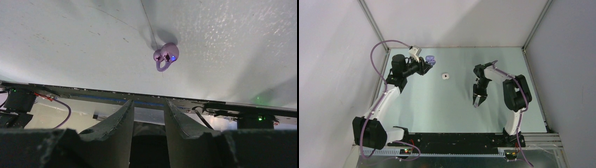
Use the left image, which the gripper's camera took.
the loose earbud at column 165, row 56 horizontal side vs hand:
right
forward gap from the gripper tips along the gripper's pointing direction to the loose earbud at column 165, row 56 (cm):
2.5
